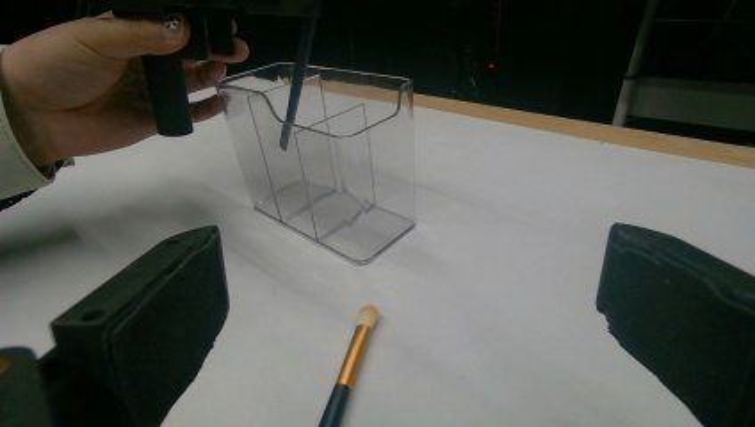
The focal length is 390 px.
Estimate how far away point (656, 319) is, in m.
0.072
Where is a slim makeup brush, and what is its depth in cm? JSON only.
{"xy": [367, 314], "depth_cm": 20.2}
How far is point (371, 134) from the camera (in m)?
0.207
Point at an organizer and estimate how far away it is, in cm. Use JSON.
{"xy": [328, 178], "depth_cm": 21.8}
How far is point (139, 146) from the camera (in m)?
0.450
